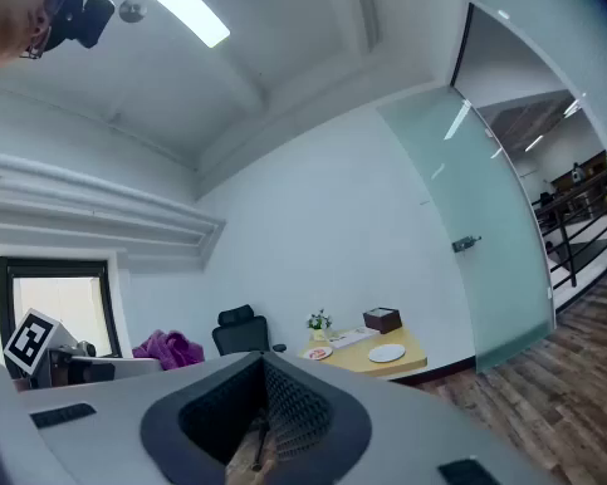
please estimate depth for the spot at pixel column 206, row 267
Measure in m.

2.07 m

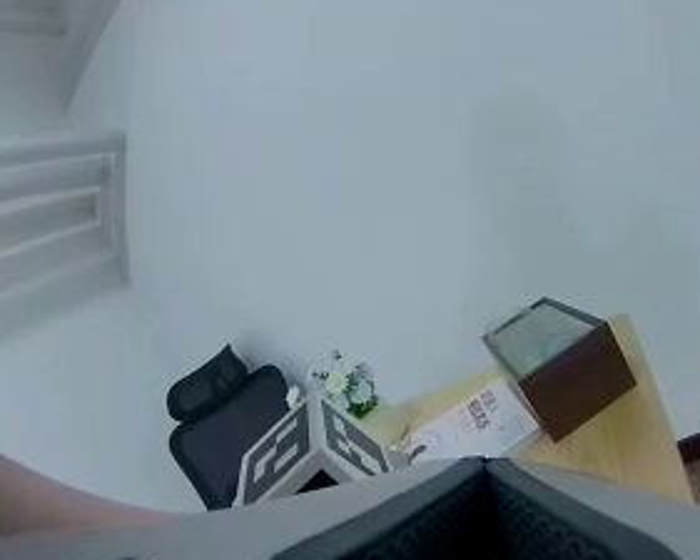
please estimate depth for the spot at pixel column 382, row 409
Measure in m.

0.64 m

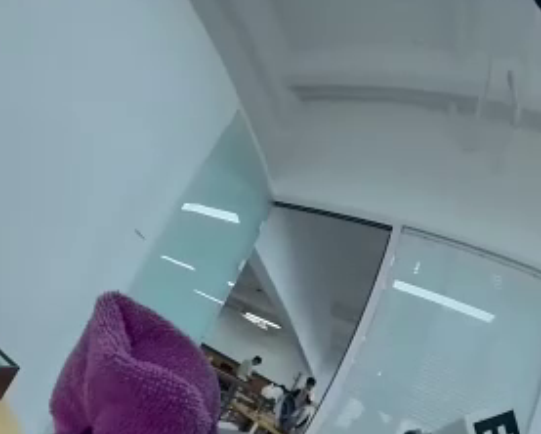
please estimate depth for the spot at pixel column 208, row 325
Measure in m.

1.91 m

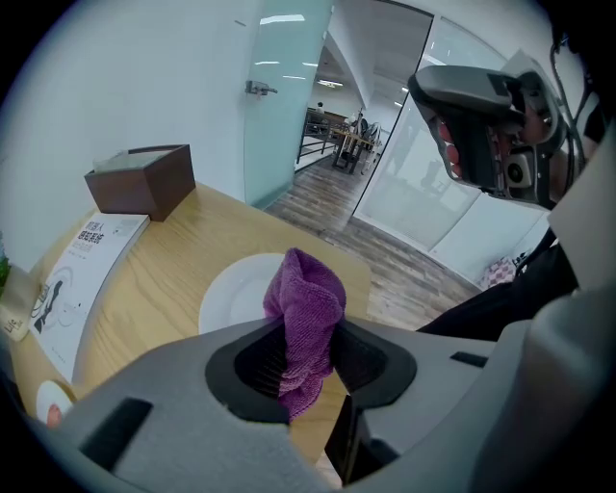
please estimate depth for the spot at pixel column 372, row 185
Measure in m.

1.46 m

